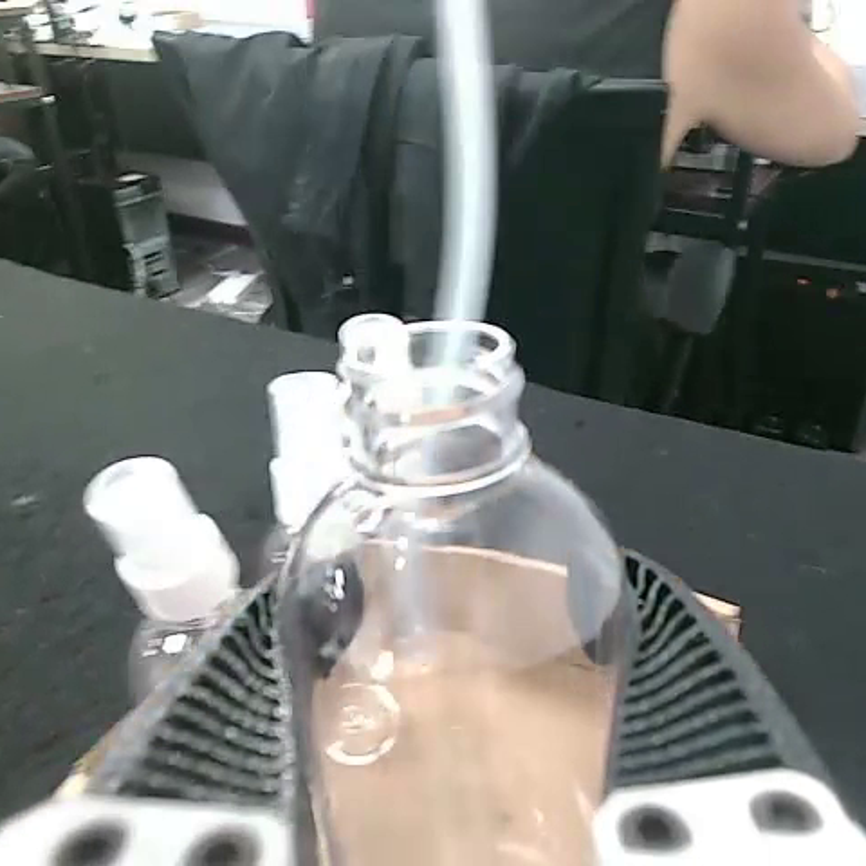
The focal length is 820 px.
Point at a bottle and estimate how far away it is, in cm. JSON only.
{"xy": [177, 567], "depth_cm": 19.6}
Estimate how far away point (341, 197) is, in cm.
63.3
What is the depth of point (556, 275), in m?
0.687
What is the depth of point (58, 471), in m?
0.402
